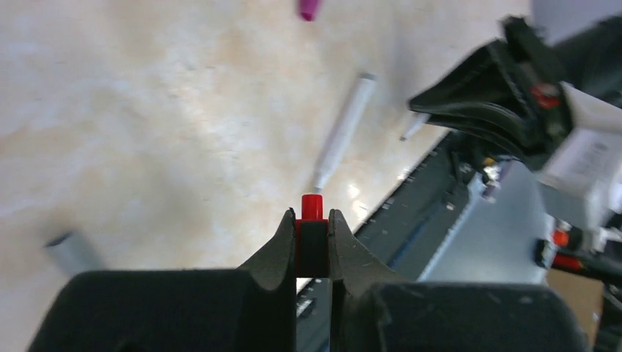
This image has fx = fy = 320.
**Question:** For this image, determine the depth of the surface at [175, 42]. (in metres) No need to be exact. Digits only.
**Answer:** 0.17

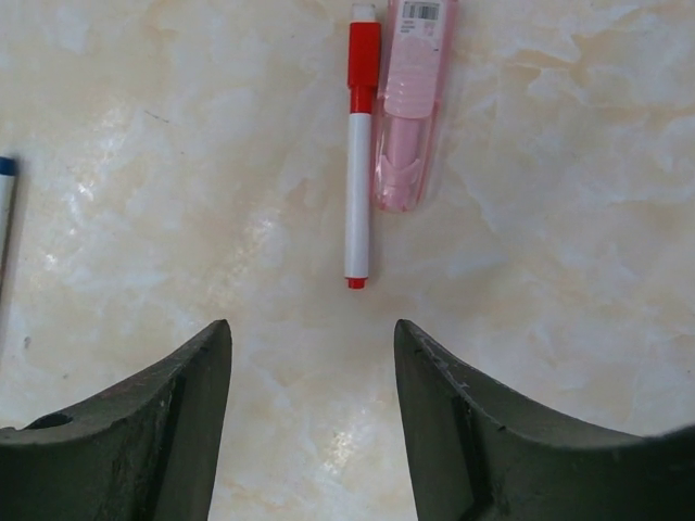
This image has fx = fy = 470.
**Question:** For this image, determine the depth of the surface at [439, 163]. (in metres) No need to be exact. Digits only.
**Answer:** 0.20

